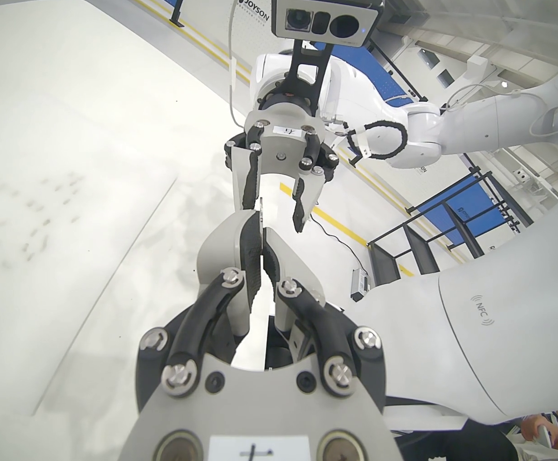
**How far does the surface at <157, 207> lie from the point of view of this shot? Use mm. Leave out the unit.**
273

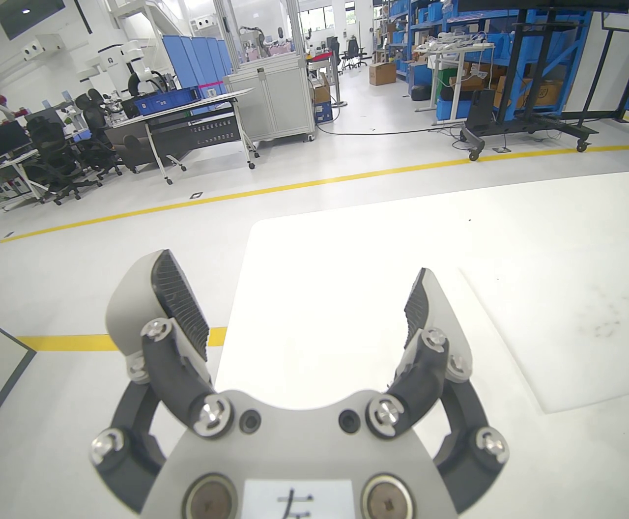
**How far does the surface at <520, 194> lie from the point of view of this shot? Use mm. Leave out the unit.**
432

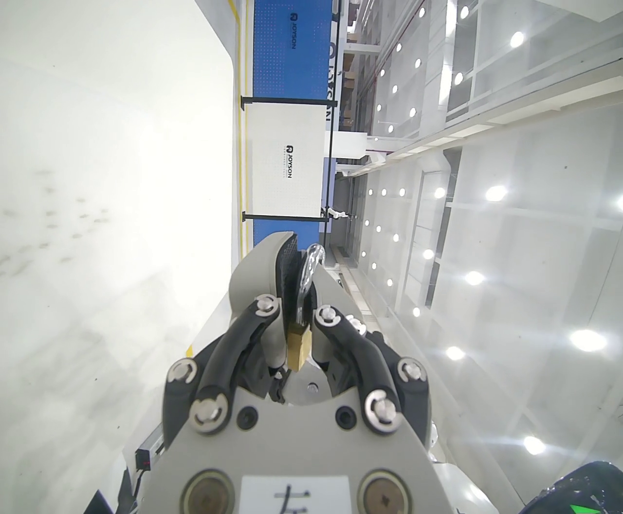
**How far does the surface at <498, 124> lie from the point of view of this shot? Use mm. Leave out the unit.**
5394

